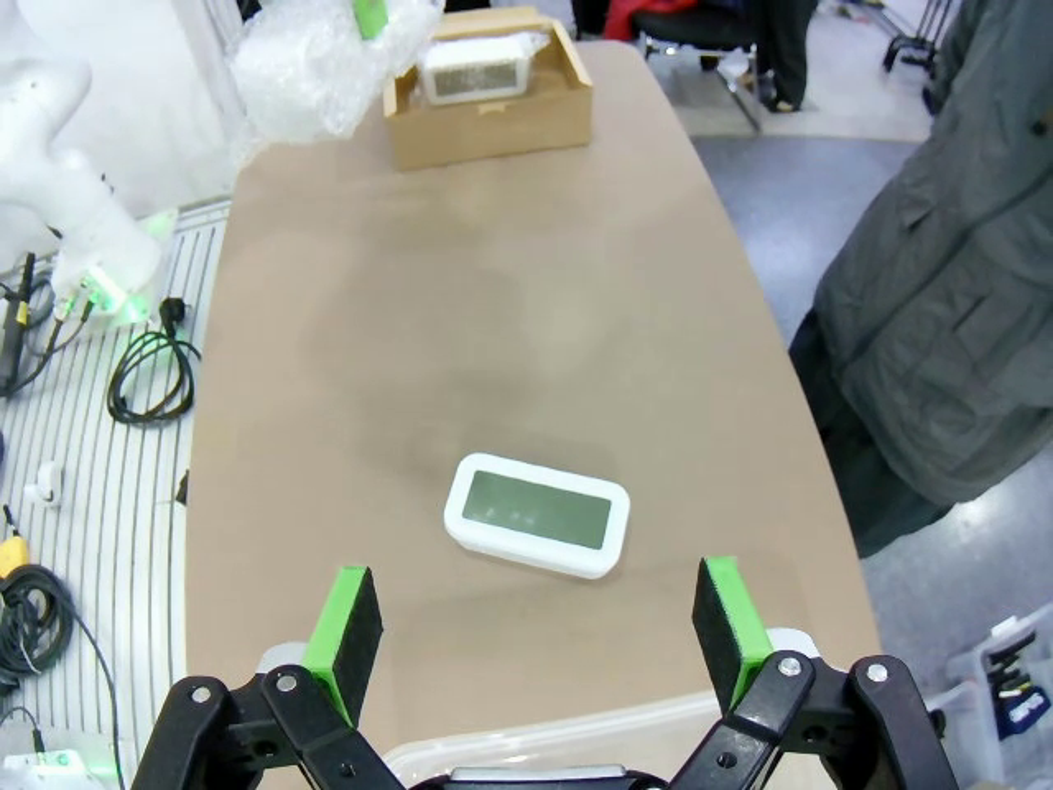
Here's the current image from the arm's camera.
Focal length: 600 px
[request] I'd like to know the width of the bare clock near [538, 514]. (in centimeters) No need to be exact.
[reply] about 7 centimeters
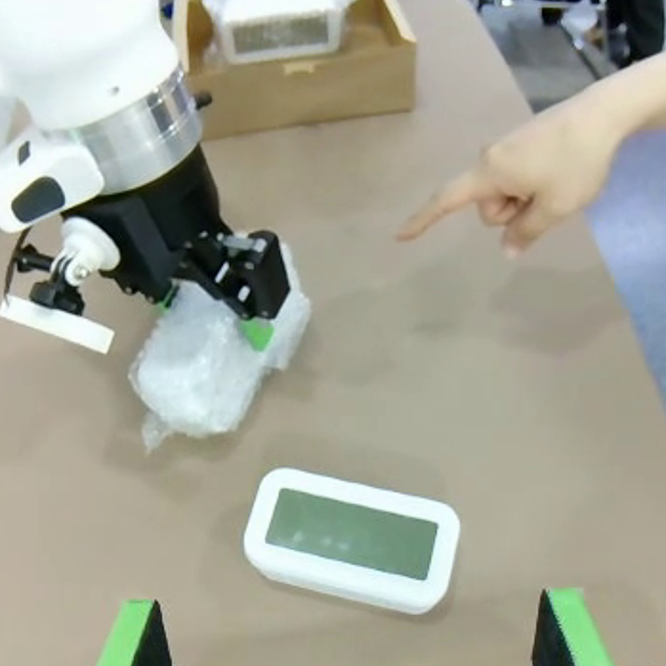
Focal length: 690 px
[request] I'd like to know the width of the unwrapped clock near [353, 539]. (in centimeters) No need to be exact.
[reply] about 7 centimeters
